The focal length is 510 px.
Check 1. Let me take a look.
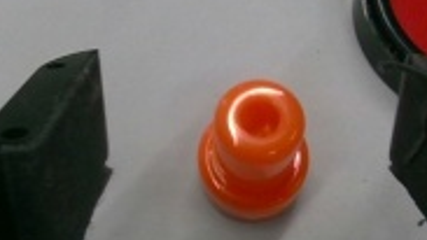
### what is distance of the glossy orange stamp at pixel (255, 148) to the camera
97 mm

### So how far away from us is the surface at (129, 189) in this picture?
128 mm

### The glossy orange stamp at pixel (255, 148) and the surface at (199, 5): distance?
68 mm

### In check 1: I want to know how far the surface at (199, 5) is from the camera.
151 mm

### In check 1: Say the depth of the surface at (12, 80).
141 mm

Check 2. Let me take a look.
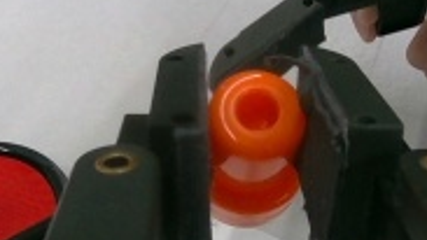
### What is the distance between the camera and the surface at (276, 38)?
148 mm

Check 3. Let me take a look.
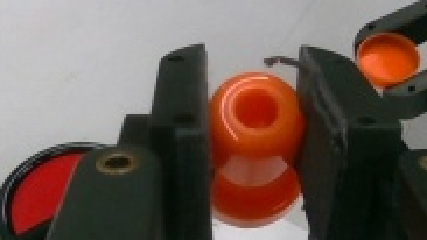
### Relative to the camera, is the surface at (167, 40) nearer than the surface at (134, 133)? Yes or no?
no

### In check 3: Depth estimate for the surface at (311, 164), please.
96 mm

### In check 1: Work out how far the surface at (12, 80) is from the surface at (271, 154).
82 mm

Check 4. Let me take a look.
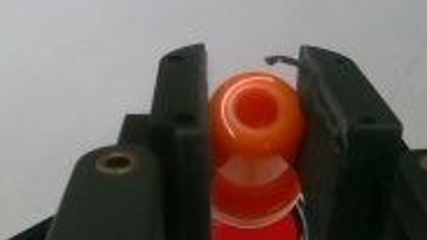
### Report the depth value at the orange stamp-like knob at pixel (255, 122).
103 mm

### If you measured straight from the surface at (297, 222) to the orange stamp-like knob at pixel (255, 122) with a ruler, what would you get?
100 mm

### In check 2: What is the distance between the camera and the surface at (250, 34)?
150 mm

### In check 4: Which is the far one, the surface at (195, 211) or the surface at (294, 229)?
the surface at (294, 229)

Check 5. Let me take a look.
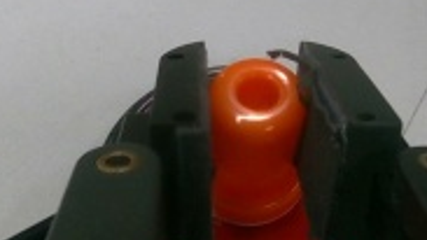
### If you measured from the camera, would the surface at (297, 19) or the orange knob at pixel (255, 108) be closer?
the orange knob at pixel (255, 108)

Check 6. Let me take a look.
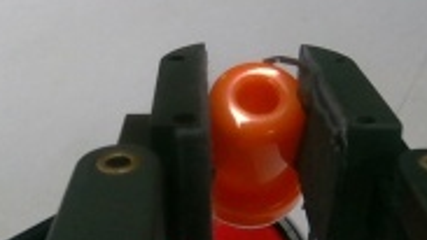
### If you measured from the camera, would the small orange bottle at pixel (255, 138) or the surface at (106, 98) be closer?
the small orange bottle at pixel (255, 138)

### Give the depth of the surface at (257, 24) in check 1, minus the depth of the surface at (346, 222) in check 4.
66 mm

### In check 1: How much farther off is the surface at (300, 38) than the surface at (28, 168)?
76 mm

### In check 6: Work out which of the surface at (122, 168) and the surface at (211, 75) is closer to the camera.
the surface at (122, 168)

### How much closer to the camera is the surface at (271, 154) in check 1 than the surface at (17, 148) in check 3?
145 mm

